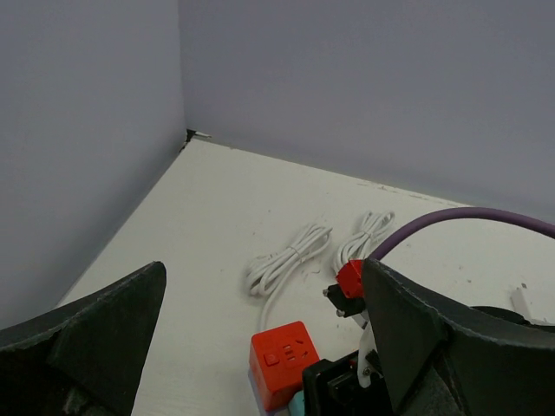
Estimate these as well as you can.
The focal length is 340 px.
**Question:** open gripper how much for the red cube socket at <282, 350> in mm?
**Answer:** 68 mm

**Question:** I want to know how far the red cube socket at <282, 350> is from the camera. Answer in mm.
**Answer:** 335 mm

